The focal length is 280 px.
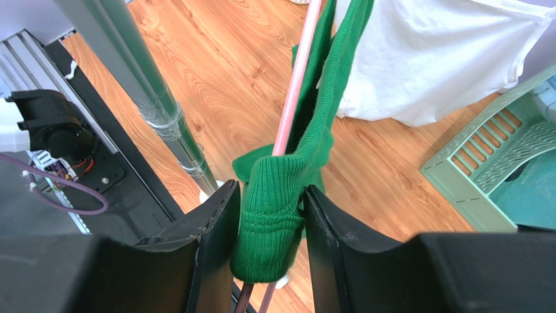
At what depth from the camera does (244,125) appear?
556 mm

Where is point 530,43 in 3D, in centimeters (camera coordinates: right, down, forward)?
(28.5, -12.5, 30.9)

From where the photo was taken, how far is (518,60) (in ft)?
1.063

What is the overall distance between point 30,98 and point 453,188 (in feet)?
2.261

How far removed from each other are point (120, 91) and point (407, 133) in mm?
591

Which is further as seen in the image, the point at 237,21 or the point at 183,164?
the point at 237,21

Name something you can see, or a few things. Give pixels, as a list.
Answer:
- pink hanger (293, 84)

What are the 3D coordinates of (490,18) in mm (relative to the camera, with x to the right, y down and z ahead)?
(242, -154, 311)

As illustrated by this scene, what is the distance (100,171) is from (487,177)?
0.708m

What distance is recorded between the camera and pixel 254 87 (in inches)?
22.83

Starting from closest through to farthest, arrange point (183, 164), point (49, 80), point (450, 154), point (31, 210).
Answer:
point (183, 164)
point (450, 154)
point (31, 210)
point (49, 80)

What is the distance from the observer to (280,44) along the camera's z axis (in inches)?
24.03

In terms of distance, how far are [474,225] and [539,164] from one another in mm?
143

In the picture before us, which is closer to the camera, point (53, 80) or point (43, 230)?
point (43, 230)

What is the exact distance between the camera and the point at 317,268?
10.7 centimetres

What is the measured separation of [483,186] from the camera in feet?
1.572

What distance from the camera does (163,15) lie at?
62.3 cm

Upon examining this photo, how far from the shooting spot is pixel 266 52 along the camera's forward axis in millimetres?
604
